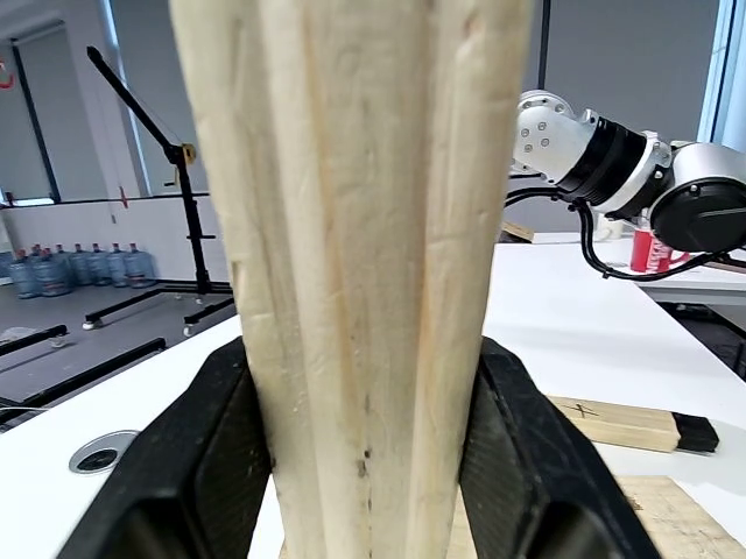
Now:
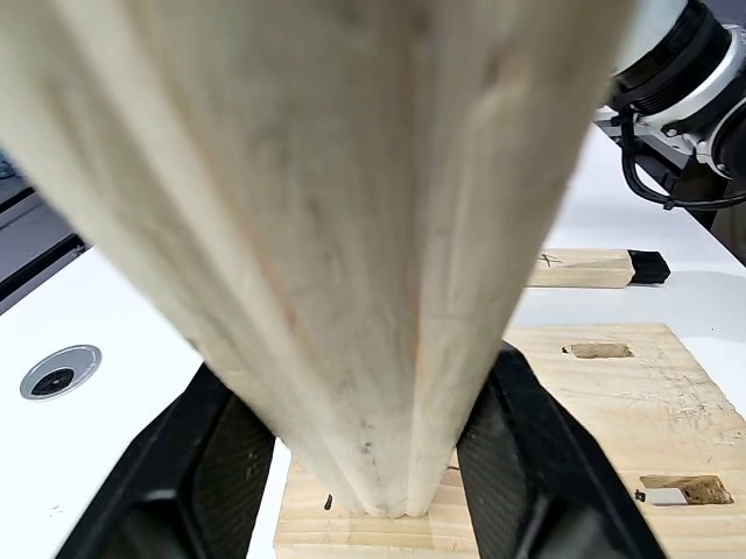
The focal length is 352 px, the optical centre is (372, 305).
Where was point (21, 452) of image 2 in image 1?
[47, 520]
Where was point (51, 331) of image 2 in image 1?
[113, 414]
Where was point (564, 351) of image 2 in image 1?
hidden
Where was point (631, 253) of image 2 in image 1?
[675, 415]
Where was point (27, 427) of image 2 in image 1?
[60, 498]
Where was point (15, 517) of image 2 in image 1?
out of view
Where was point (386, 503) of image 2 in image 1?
out of view
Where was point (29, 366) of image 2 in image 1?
[83, 442]
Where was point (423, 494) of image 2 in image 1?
out of view
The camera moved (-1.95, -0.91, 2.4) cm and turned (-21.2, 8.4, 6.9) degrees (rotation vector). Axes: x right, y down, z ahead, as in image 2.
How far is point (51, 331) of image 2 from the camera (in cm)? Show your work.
Same point in image 1: (113, 414)
Lens distortion: small
Without the rotation = (113, 414) rotated by (21.2, -8.4, -6.9) degrees = (53, 320)
Parallax in y = 320 - 331 = -11 px
Pixels from centre = 320 - 305 = 15 px
Depth = (focal length * move down - pixels from centre * move ahead) / parallax = (352 * (-0.91) - 15 * 2.4) / (-11) = (-320.32 - 36) / (-11) = -356.32 / (-11) = 32.4 cm
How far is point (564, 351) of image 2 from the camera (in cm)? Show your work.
Same point in image 1: hidden, so can't triangulate
Estimated depth: about 19.9 cm
